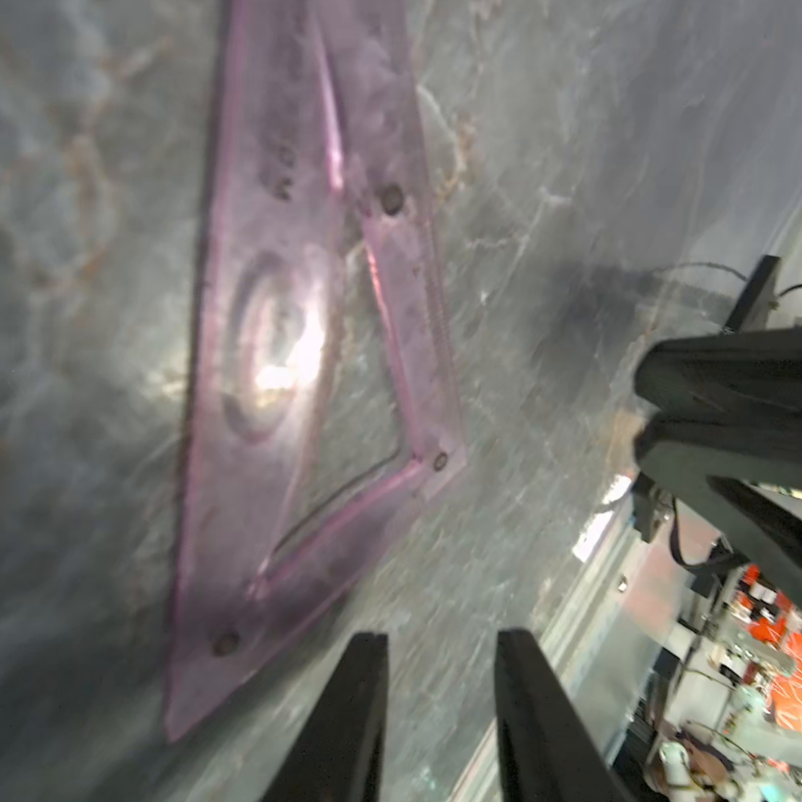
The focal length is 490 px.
**What's the distance between the gripper's fingertips and the purple triangle ruler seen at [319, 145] (mm)?**
Measured at the fingertips, my distance to the purple triangle ruler is 87 millimeters.

